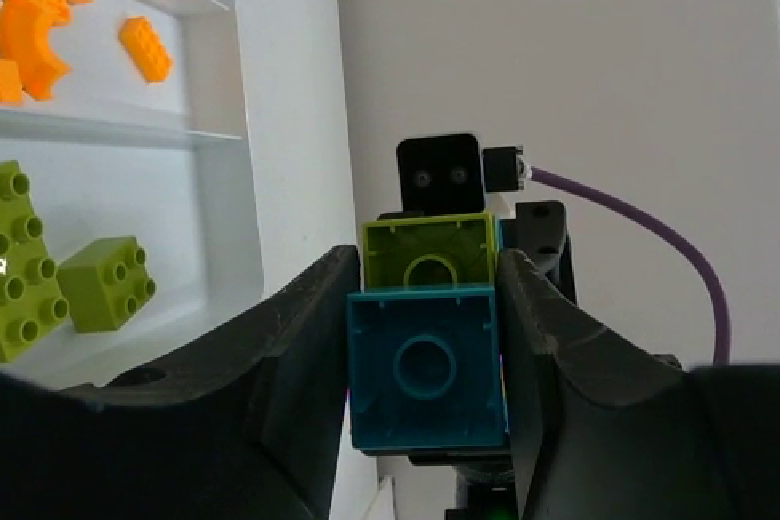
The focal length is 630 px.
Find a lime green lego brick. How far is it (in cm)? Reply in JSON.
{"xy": [21, 306], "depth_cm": 21.4}
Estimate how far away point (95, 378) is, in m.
0.277
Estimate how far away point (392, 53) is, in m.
0.795
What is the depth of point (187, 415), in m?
0.053
